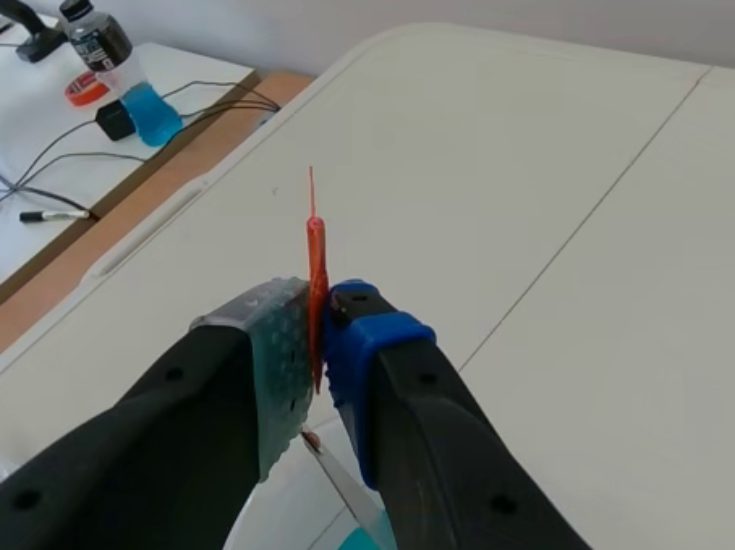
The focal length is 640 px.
> Work out how far the point at [431, 46] is from the camera's viewpoint. Measure in cm. Answer in a sentence.
The z-distance from the camera to the point at [431, 46] is 48.2 cm.
> What's the depth to the point at [217, 93]? Measure in cm. Answer in a sentence.
From the viewpoint of this photo, the point at [217, 93] is 101.2 cm away.
> I want to know how far the point at [167, 180] is from the camera. Measure in cm. Answer in a sentence.
The point at [167, 180] lies at roughly 91.5 cm from the camera.
> camera to the point at [159, 36] distance pls
Measure in cm. Answer in a sentence.
The point at [159, 36] appears at a camera distance of 124.7 cm.
> Where along the depth axis is the point at [117, 220], counting from the camera? Measure in cm. Answer in a sentence.
The distance between the lens and the point at [117, 220] is 89.1 cm.
> Is the point at [368, 236] nearer to the camera than the point at [292, 455], or the other way round? Answer in a sentence.
The nearer to the camera, of the point at [292, 455] and the point at [368, 236], is the point at [292, 455].
> Estimate the distance that separates the point at [167, 180] and the point at [217, 93]. Measure in cm. Answer in a sentence.
The distance from the point at [167, 180] to the point at [217, 93] is 18.7 cm.
